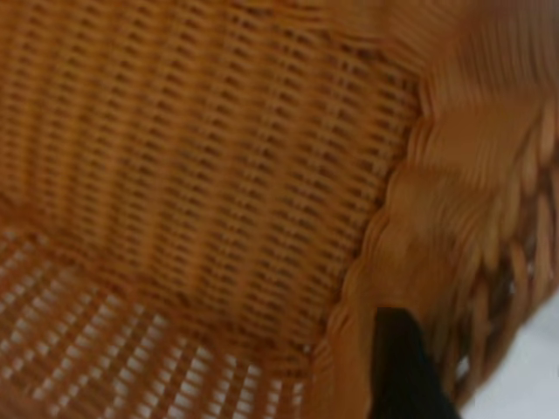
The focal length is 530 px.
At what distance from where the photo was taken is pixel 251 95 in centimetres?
21.1

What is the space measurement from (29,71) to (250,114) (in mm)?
104

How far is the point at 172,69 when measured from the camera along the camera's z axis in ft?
0.714

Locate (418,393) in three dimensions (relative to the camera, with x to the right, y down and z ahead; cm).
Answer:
(2.4, 3.0, 8.9)

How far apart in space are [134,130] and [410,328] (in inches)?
6.21

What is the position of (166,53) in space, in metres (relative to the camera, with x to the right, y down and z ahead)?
(-0.044, -0.065, 0.217)

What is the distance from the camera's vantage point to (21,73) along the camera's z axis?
23.8cm

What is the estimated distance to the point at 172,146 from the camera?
224 millimetres

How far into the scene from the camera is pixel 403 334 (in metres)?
0.108

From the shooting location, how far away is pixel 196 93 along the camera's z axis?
0.712 ft

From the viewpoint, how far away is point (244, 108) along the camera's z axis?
0.212m

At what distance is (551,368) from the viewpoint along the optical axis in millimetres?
203

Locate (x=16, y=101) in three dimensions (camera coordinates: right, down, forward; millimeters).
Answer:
(-116, -51, 241)

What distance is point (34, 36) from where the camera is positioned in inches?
9.18
